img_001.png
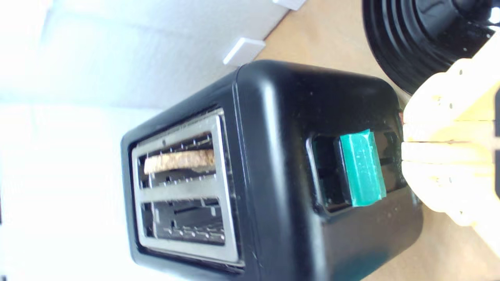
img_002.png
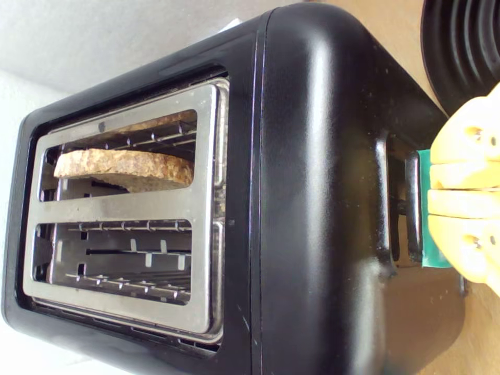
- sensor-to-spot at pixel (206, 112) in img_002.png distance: 10.7 inches
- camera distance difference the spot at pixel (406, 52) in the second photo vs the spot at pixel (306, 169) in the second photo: 10.9 inches
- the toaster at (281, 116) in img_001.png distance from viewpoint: 10.5 inches
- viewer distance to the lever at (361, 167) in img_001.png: 10.6 inches
